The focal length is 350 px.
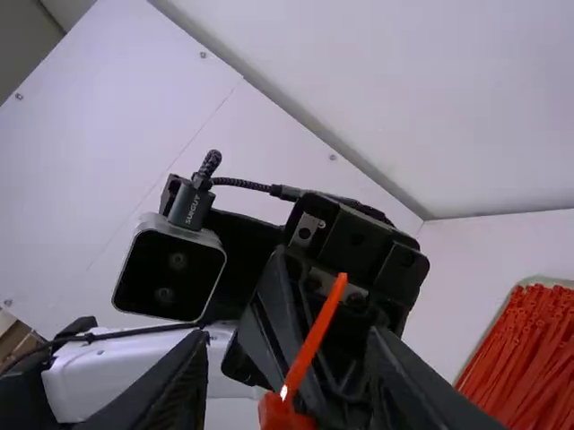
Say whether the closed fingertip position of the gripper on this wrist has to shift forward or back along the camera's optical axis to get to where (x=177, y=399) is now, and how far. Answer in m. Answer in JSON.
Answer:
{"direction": "back", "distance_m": 0.024}

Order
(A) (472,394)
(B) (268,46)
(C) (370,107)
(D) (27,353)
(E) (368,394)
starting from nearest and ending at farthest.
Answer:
(E) (368,394), (D) (27,353), (A) (472,394), (C) (370,107), (B) (268,46)

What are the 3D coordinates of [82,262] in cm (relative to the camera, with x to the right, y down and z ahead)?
(-47.4, 10.1, 80.7)

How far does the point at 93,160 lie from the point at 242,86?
403 mm

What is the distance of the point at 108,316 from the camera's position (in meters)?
0.81

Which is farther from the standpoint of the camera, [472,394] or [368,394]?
[472,394]

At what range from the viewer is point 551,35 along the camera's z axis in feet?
1.21

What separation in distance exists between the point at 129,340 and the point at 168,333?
3.1cm

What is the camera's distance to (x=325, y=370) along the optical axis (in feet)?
0.37

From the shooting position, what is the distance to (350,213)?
0.17 m

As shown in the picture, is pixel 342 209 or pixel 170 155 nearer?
pixel 342 209

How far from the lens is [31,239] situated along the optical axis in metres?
0.80

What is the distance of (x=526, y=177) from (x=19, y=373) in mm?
692

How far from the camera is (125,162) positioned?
0.83 meters

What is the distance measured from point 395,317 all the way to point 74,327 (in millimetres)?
289

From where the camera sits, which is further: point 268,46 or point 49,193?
point 49,193

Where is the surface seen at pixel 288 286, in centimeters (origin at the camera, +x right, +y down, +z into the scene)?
(0.0, 2.7, 14.2)

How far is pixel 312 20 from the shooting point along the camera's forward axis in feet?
1.94

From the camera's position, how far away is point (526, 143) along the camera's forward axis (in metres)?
0.51

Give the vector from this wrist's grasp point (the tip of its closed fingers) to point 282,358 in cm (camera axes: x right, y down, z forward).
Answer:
(-0.3, 1.5, 3.1)

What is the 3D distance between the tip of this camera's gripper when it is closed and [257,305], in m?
0.07

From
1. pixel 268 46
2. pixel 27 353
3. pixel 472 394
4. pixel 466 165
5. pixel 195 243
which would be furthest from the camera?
pixel 268 46

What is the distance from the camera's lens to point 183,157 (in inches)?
33.68

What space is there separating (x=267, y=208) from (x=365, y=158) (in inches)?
11.19

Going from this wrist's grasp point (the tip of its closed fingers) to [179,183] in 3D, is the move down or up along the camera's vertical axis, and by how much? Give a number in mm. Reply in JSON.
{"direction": "up", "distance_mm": 52}

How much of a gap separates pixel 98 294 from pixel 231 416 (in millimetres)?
426

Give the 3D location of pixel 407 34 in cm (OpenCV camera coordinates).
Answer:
(16.7, -25.8, 48.7)
